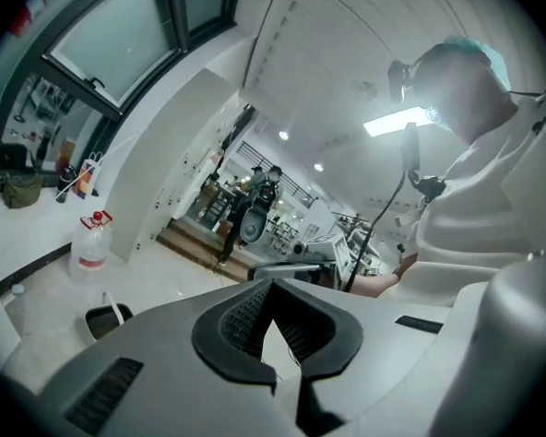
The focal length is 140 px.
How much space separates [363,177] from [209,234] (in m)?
3.08

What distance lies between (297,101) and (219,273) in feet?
9.25

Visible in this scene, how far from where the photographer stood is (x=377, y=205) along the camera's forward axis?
2.85 metres

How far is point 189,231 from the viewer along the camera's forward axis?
6.153 ft

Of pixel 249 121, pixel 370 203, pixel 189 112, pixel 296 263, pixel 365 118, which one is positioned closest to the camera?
pixel 296 263

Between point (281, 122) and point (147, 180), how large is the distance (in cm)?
245.6

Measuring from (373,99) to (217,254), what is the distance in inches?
114.10

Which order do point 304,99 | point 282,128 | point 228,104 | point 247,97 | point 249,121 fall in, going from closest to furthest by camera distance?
point 228,104 → point 304,99 → point 247,97 → point 282,128 → point 249,121

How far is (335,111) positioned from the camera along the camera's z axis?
1.58m

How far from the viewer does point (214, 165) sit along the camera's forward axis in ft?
6.82

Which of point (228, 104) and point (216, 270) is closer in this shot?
point (228, 104)

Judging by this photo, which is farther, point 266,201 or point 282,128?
point 282,128

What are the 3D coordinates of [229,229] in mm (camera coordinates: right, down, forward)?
(-779, 193, 2414)

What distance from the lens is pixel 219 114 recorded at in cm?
100.7

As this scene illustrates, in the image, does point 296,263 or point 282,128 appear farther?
point 282,128

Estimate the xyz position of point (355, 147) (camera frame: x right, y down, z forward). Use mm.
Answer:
(1371, -1163, 1955)

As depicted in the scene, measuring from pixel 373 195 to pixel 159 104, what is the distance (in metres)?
3.78

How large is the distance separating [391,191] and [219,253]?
3264 mm

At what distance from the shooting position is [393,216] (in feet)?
9.20

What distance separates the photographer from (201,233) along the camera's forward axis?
204.6cm

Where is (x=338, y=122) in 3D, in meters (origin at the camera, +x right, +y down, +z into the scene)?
(0.993, -1.439, 1.731)

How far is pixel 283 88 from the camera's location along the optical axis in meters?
1.66

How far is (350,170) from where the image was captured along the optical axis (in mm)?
2518
